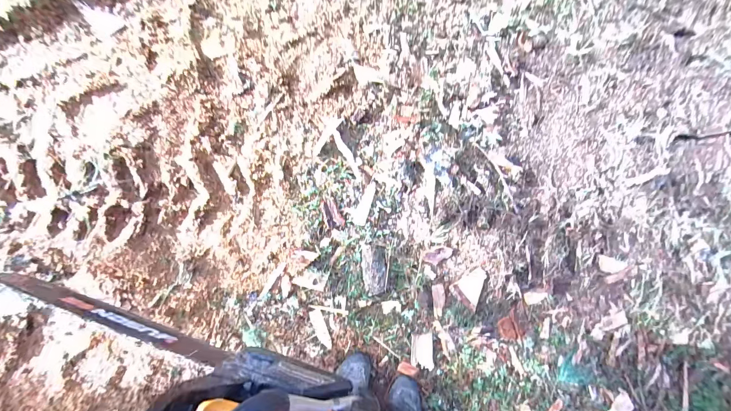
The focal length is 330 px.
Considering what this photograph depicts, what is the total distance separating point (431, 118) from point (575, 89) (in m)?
0.610

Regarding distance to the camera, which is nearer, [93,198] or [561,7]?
[93,198]

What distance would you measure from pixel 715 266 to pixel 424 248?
1.139m

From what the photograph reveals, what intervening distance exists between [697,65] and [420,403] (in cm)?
163.7

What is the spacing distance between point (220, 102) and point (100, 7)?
1.494 ft

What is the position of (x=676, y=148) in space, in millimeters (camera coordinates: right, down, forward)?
(1179, -218, 1250)

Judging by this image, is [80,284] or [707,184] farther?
[707,184]

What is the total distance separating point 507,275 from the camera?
3.333 ft

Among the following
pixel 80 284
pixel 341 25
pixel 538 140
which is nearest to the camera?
pixel 80 284

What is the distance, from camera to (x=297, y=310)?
98.1 centimetres

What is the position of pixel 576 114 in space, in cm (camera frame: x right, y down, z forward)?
(78.0, -33.6, 122.1)

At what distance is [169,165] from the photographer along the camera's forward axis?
915 millimetres

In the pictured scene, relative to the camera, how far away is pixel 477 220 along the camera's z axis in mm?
1064

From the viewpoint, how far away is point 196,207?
3.006ft

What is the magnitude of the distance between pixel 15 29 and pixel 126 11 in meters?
0.287

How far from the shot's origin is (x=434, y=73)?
3.720 ft

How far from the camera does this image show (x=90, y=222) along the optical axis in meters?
0.862

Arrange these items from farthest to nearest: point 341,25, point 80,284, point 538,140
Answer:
point 538,140 → point 341,25 → point 80,284

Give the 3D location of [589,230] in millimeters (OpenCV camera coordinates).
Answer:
(782, 87, 1152)

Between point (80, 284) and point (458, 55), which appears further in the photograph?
point (458, 55)

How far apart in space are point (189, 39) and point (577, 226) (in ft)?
4.568

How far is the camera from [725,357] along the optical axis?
1210 millimetres

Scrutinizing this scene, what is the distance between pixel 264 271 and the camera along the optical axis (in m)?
0.960
